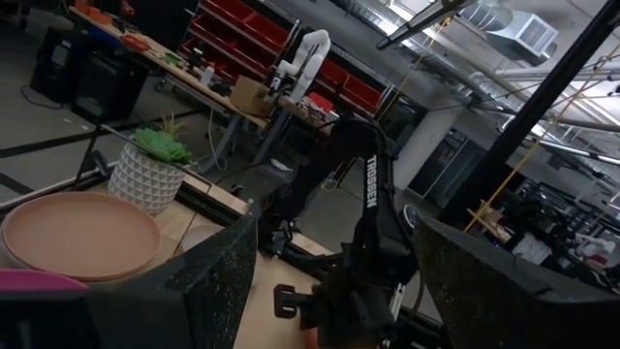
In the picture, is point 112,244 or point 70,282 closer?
point 70,282

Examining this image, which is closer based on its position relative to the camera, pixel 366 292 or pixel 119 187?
pixel 366 292

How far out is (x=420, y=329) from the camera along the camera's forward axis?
781 mm

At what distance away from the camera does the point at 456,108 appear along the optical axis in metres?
4.90

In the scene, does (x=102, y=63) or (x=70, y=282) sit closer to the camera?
(x=70, y=282)

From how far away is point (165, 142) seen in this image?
2.100 ft

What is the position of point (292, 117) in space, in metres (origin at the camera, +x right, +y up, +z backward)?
(-0.174, 0.520, -2.744)

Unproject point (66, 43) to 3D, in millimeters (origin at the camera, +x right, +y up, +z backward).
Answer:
(-1952, 1066, -2466)

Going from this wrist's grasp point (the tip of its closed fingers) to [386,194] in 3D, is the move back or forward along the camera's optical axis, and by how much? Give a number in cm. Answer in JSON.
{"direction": "forward", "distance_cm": 40.2}

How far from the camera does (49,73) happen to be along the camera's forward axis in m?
2.54

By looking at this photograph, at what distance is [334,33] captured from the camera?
15.409 ft

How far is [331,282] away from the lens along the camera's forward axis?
20.03 inches

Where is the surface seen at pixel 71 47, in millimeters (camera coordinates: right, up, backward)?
(-1919, 1031, -2473)

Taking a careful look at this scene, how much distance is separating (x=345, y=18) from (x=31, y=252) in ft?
16.38

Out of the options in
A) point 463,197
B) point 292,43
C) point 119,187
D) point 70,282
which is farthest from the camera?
point 292,43

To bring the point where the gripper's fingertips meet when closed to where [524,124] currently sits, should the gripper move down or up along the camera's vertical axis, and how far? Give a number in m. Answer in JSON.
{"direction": "up", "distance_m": 0.132}

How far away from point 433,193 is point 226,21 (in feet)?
13.07

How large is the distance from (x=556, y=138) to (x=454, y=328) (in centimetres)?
498.7

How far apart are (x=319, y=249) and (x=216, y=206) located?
0.33 metres

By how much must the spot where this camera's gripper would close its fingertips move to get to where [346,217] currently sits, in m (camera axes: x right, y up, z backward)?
(0.428, -0.494, -3.900)

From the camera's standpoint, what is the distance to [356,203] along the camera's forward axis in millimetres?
4749

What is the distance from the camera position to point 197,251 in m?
0.08

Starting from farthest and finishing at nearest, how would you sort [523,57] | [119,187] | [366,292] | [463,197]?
1. [523,57]
2. [463,197]
3. [119,187]
4. [366,292]

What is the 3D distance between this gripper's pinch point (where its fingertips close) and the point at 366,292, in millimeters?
385

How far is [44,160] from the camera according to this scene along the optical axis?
193.9 cm

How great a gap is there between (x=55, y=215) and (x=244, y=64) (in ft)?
11.79

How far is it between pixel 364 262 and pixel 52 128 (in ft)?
8.89
